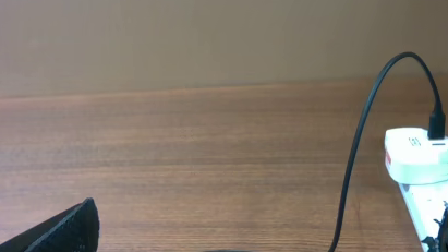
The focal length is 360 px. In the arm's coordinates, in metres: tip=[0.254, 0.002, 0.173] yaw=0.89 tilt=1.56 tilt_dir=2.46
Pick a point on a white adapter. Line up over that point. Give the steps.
White adapter: at (426, 163)
Where the gripper would land: below the picture
Error right in the picture ≈ 0.134 m
Error up in the picture ≈ 0.196 m
Picture right, in the arm's axes = (cos(yaw), sin(yaw)) = (cos(0.89), sin(0.89)) = (0.629, 0.777)
Picture up, in the arm's axes = (-sin(yaw), cos(yaw)) = (-0.777, 0.629)
Move = error right × picture right + error up × picture up = 0.134 × (0.629, 0.777) + 0.196 × (-0.777, 0.629) = (-0.068, 0.227) m
New position = tip + move = (0.254, 0.002) + (-0.068, 0.227) = (0.186, 0.229) m
Distance to move = √((-0.068)² + 0.227²) = 0.237 m
Lined up to begin with (within 0.02 m)? 0.237 ≥ 0.02, so no
